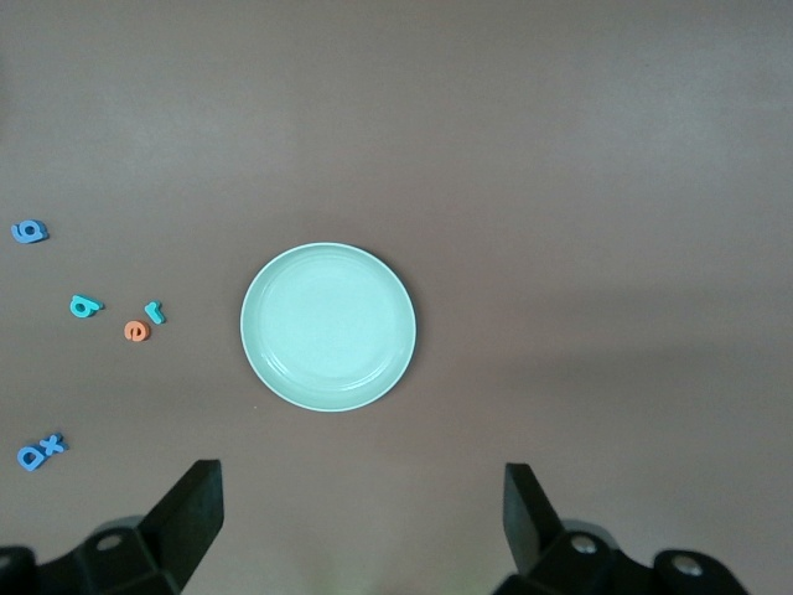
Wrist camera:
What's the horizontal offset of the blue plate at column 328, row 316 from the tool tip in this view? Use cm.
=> Left by 6.8 centimeters.
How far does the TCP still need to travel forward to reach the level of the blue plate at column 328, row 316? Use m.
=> 0.399 meters.
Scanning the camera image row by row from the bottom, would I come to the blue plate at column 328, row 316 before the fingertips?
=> No.
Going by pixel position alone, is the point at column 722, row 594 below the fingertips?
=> Yes.
